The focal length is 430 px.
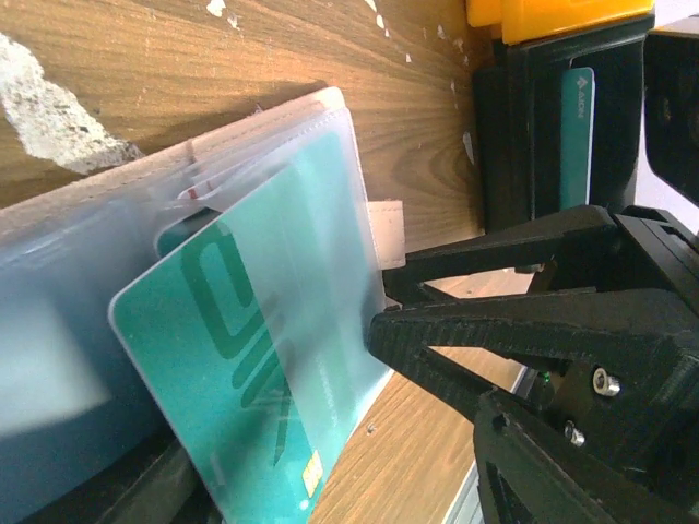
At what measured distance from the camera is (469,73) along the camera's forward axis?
22.7cm

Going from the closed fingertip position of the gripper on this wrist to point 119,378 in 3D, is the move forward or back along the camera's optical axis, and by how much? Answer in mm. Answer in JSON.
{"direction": "back", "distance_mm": 22}

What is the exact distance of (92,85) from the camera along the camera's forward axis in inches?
2.85

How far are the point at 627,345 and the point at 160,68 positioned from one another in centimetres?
11.8

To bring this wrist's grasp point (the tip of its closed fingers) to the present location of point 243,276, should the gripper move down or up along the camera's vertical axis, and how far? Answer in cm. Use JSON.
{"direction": "up", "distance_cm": 3.2}

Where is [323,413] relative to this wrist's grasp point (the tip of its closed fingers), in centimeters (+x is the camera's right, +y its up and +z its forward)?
(-0.7, -0.5, 1.8)

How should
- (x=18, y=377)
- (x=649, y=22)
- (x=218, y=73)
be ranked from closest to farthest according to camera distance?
(x=18, y=377) → (x=218, y=73) → (x=649, y=22)

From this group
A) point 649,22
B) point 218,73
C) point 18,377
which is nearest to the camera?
point 18,377

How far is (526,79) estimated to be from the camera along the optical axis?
19.6 centimetres

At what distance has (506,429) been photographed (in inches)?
3.16

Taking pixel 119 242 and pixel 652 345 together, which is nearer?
pixel 119 242

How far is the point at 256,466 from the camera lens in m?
0.090

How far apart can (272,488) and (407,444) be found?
0.373ft

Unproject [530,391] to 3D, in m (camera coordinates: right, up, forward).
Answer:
(0.167, -0.115, 0.391)

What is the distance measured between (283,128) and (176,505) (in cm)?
8.1

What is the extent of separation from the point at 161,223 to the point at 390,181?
4.05 inches

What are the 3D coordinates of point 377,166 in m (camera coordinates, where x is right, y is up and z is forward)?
(0.011, 0.036, 0.154)

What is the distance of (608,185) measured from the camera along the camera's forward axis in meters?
0.320

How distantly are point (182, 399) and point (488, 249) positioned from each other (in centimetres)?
11.0

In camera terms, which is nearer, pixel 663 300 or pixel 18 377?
pixel 18 377

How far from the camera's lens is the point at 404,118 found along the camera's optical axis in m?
0.169

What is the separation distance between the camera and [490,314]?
116mm

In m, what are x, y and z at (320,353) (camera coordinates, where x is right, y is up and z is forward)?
(-0.007, -0.022, 0.110)

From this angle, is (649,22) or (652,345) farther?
(649,22)

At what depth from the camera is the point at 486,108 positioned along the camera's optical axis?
0.227 metres

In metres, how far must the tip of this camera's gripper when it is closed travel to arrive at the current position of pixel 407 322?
0.038

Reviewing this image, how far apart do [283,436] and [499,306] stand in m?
0.066
